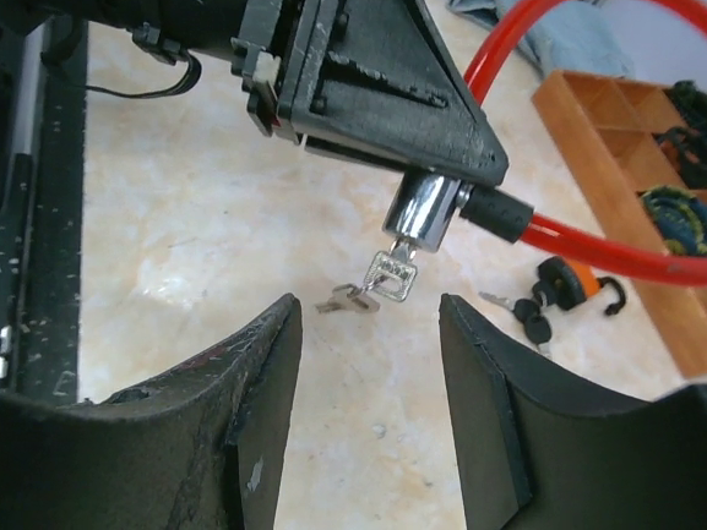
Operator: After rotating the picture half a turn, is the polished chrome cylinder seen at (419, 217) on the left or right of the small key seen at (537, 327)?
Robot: right
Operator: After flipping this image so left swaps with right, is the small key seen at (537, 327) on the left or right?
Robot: left
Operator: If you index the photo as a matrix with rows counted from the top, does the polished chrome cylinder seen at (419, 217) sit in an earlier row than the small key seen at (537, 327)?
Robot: yes
